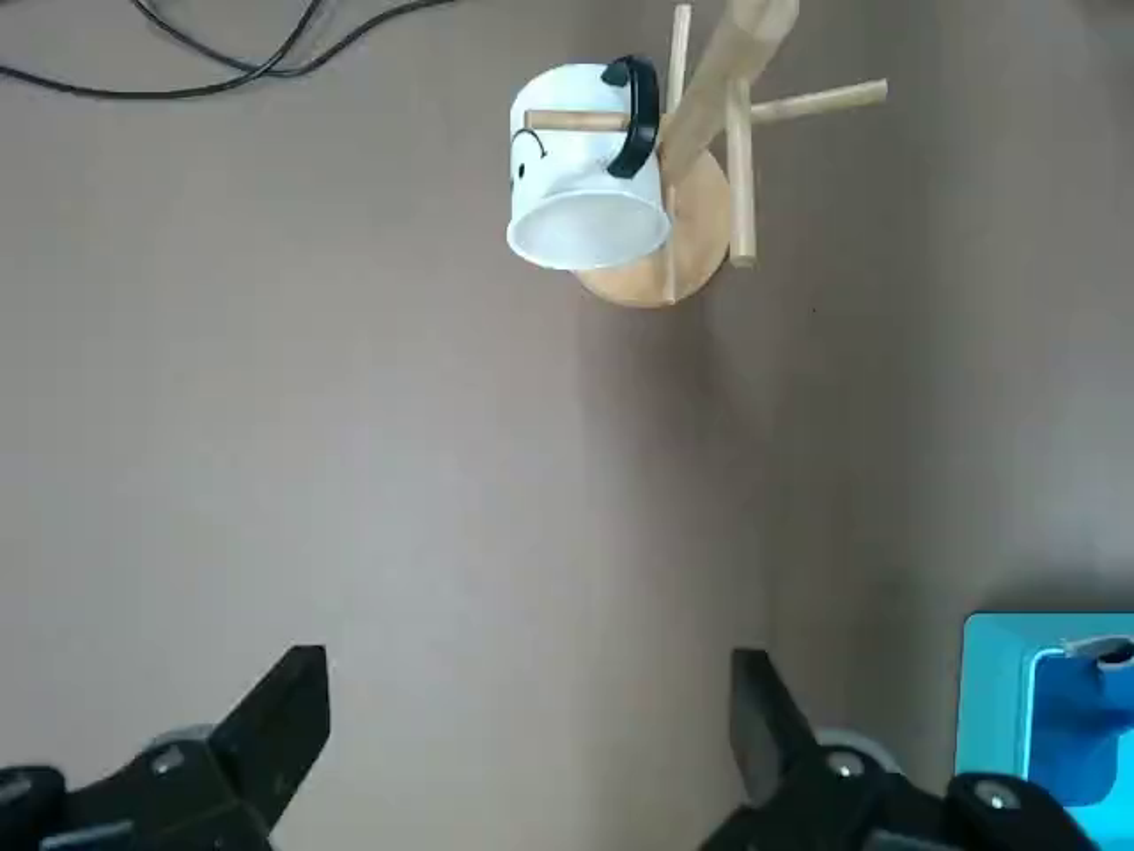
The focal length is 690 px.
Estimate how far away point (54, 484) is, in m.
0.587
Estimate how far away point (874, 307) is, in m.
0.593
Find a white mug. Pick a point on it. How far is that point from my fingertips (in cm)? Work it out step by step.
Where the fingertips would meet: at (533, 658), depth ≈ 15.6 cm
White mug: at (589, 211), depth ≈ 38.4 cm
Forward = object depth - fingertip depth = 38.4 - 15.6 = 22.8 cm
Right of the fingertips ≈ 1.9 cm
Down from the fingertips ≈ -17.6 cm
Straight-line distance = √(forward² + right² + down²) = √(22.8² + 1.9² + (-17.6)²) = 28.9 cm
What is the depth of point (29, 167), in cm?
56.1
